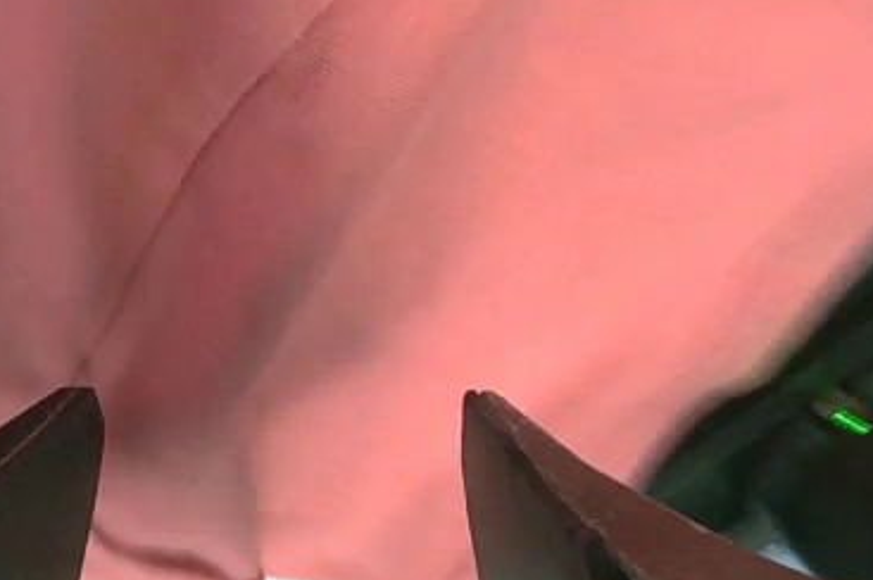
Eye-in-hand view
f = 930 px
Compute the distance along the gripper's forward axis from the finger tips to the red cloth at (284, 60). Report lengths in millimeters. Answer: 21
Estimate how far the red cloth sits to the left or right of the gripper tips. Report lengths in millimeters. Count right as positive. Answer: 2
